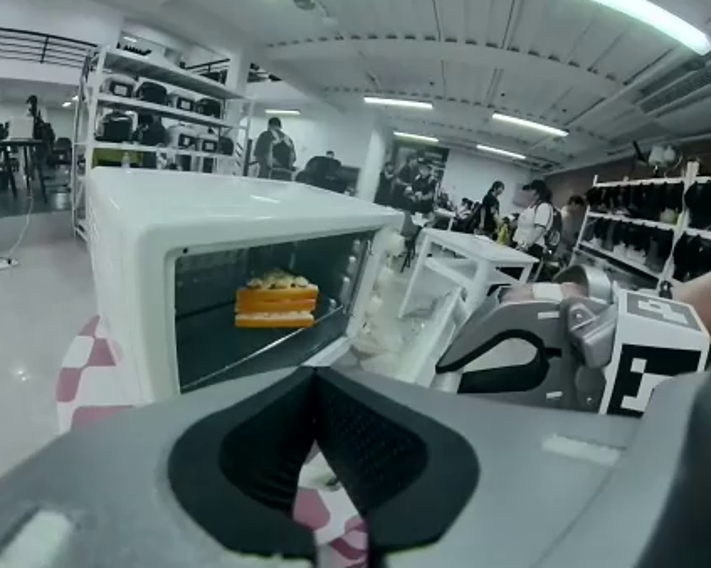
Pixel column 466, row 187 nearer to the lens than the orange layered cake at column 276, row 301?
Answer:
No
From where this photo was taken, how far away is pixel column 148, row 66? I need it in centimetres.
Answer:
128.5 centimetres or so.
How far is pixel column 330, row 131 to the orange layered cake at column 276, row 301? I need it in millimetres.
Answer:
Straight line: 5016 millimetres.
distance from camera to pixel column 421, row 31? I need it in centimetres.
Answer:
Around 202.0 centimetres.
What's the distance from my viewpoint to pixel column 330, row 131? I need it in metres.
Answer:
About 4.352 metres.
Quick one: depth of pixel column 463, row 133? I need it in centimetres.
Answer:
Its depth is about 431.7 centimetres.
